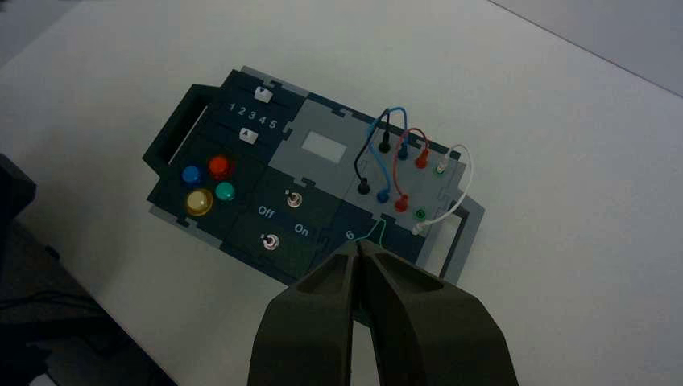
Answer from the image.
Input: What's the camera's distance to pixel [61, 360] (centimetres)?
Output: 56.6 centimetres
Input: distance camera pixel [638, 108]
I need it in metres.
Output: 0.493 metres
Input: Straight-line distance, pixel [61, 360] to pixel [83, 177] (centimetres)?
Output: 32.0 centimetres
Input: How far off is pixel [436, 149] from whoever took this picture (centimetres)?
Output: 40.0 centimetres
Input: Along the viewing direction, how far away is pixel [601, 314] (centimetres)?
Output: 41.3 centimetres
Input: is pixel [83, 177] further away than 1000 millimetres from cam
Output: no
